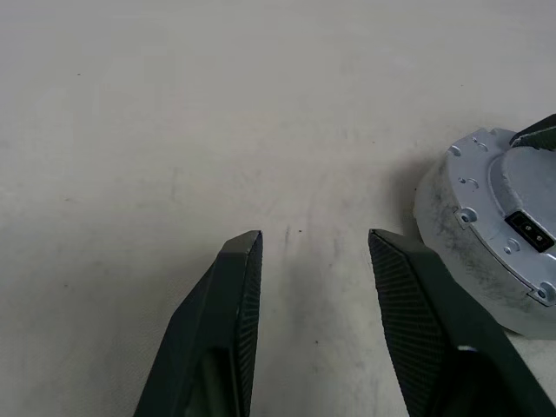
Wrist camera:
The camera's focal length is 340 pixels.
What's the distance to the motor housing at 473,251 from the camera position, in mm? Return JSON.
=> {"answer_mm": 121}
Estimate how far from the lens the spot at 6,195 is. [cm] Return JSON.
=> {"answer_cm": 12.6}
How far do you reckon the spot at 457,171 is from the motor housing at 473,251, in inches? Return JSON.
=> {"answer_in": 1.3}
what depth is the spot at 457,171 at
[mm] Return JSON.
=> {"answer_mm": 135}
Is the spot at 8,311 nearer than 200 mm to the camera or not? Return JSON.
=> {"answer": true}
